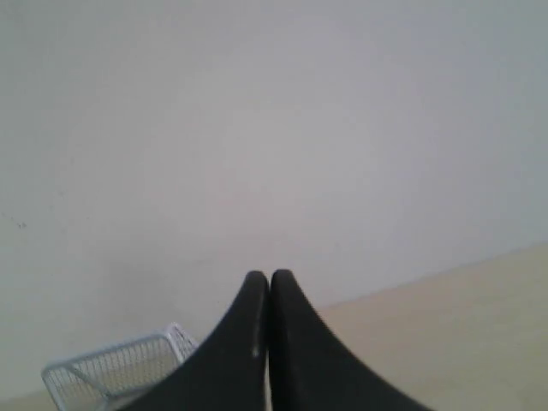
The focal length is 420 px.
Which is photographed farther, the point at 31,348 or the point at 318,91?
the point at 31,348

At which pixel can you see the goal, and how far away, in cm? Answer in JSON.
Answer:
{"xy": [111, 365], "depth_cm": 74.5}

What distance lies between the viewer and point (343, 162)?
2.208 feet

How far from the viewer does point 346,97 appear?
653 millimetres

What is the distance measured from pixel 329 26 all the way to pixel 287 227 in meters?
0.322

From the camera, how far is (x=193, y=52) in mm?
663

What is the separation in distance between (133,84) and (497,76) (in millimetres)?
557

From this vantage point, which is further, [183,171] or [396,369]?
[183,171]

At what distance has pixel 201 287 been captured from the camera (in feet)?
2.440

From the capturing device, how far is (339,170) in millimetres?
677

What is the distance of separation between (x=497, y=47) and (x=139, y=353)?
0.769 m

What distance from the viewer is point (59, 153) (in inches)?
28.36

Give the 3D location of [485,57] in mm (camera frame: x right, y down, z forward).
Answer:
(311, -191, 622)

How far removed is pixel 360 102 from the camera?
2.140ft

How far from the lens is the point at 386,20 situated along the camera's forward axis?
625 mm

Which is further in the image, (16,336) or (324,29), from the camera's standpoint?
(16,336)

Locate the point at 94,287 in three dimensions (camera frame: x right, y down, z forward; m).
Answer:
(-0.321, 0.178, 0.767)

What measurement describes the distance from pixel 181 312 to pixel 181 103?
0.369 meters
